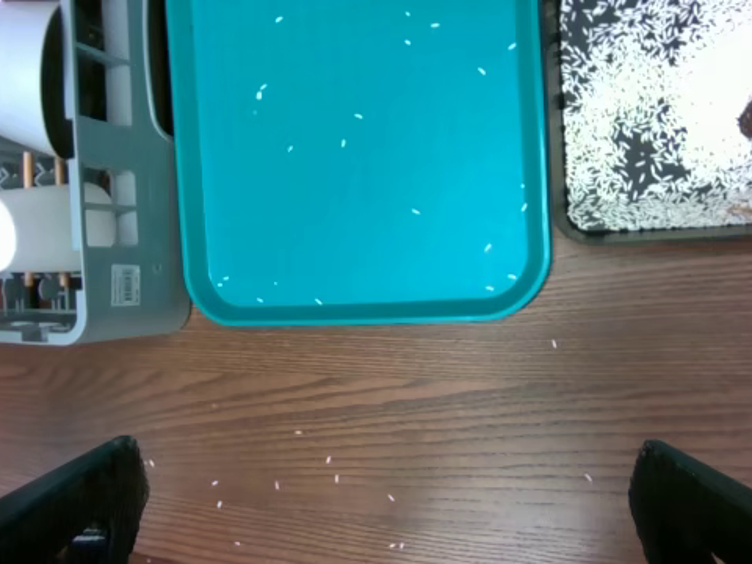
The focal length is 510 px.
- Along the approach axis only, how far from the fingertips to the teal tray at (361, 104)? Roughly is fine.
- Approx. 34 cm.
- Where do I need to move, side to side and up and down, to be pointing at the teal tray at (361, 104)? Roughly is fine.
- The offset is 2 cm to the left and 3 cm up.
